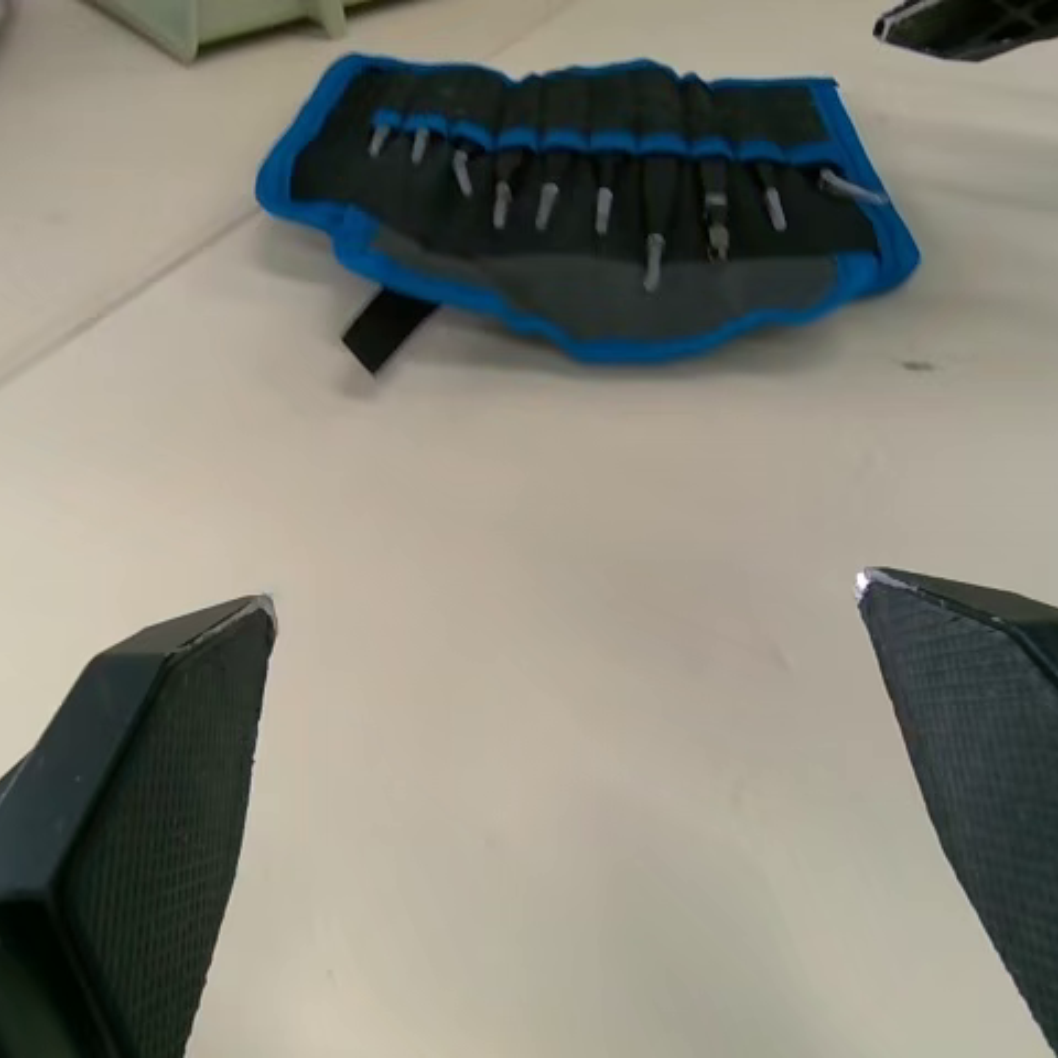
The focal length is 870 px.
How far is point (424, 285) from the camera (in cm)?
25.2
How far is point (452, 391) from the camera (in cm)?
23.6
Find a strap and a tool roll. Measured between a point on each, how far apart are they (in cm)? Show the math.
Strap: at (389, 318), depth ≈ 25.7 cm
Tool roll: at (633, 210), depth ≈ 28.5 cm
Difference in the image plane ≈ 8.8 cm
Depth difference = 28.5 − 25.7 = 2.8 cm
Total distance = √(difference in the image plane² + depth difference²) = √(8.8² + 2.8²) = 9.2 cm
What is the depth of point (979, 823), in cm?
7.9
